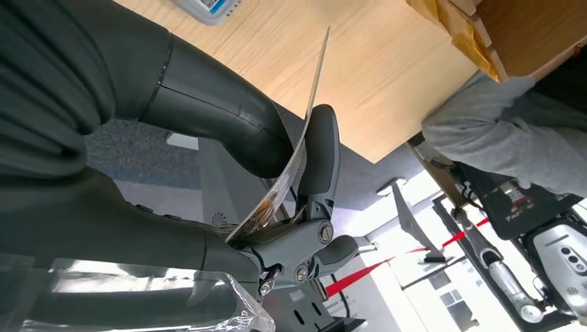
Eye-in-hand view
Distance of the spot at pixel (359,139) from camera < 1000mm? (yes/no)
Yes.
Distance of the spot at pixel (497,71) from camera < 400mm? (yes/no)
Yes.
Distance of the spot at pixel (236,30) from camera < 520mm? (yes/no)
Yes.
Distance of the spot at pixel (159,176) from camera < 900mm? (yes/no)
No.
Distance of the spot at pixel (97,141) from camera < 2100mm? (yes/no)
Yes.
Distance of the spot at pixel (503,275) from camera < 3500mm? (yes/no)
Yes.
